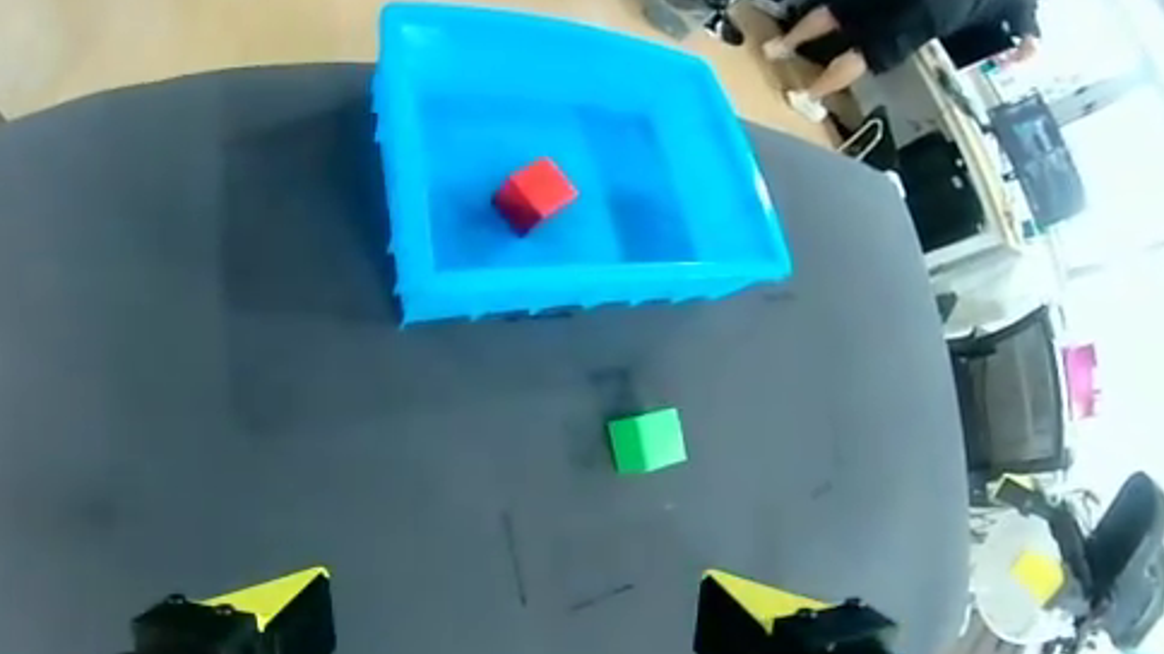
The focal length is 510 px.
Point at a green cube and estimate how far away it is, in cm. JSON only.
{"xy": [648, 441], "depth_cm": 25.7}
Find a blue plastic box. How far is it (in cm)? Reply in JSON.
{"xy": [482, 92], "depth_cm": 27.6}
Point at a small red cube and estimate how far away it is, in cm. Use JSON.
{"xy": [535, 191], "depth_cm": 25.1}
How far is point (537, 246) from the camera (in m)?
0.281
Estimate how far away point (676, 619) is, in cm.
28.0
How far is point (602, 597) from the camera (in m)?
0.265
